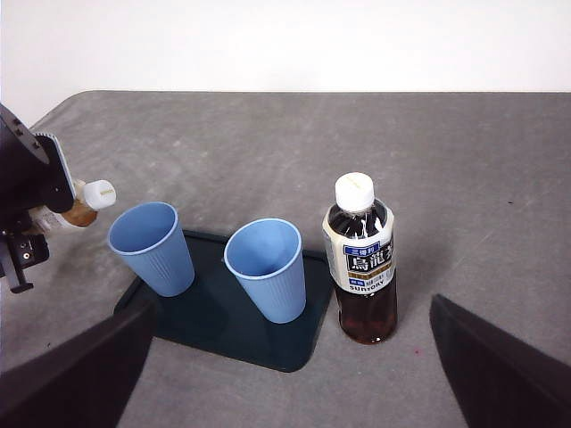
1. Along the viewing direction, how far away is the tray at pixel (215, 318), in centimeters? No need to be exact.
49 cm.
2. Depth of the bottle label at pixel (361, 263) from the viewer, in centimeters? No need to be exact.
34 cm.
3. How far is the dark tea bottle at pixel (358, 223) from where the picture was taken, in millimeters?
326 mm.
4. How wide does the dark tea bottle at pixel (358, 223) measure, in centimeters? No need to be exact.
6 cm.
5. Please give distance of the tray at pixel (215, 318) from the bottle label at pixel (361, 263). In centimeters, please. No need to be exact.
23 cm.
